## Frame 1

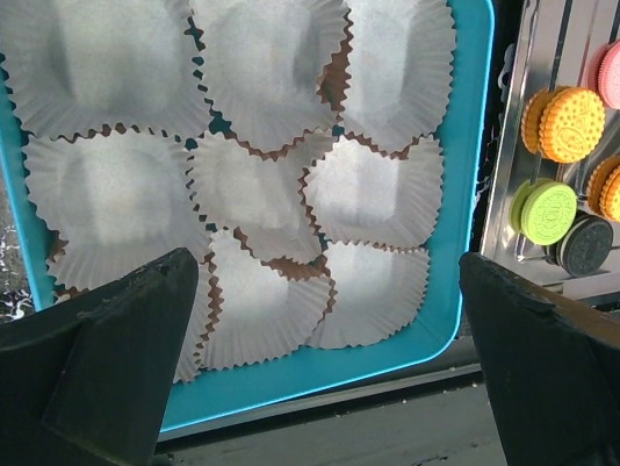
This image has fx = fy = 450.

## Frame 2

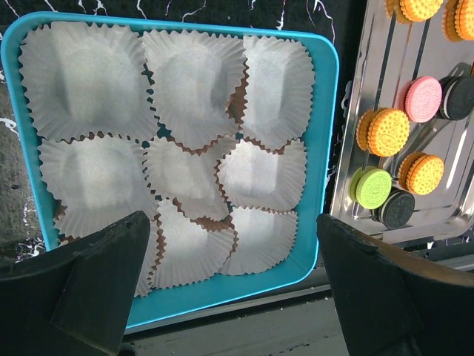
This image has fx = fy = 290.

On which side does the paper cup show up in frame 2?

left

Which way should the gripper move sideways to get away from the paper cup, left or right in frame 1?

right

